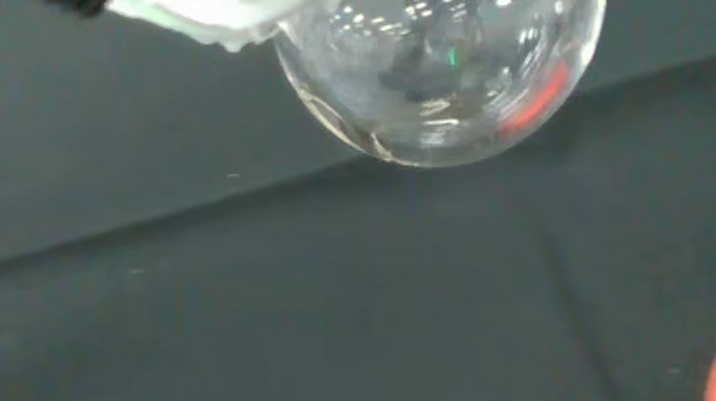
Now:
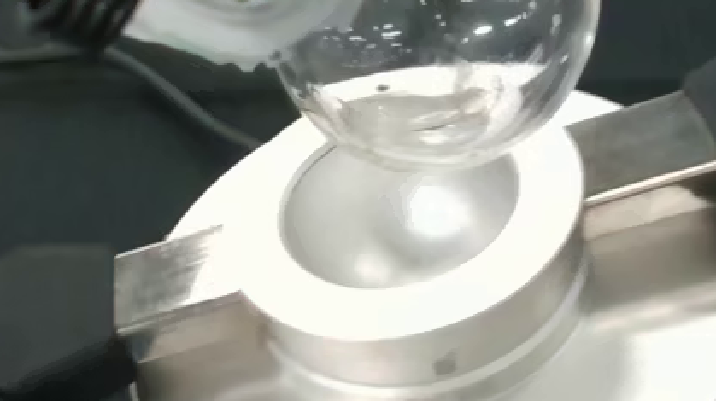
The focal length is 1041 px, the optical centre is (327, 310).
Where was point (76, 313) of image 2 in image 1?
out of view
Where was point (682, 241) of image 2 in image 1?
out of view
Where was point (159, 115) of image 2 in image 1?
out of view
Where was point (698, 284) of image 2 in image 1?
out of view
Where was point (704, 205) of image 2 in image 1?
out of view
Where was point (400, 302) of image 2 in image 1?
out of view
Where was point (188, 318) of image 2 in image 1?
out of view
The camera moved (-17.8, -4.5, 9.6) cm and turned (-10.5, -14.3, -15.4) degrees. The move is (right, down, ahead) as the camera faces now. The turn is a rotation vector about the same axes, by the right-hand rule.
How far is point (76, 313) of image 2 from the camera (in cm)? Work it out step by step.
Match in image 1: out of view, so can't triangulate
Depth: about 22.6 cm
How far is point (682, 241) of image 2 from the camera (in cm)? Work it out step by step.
Match in image 1: out of view, so can't triangulate
Depth: about 22.3 cm
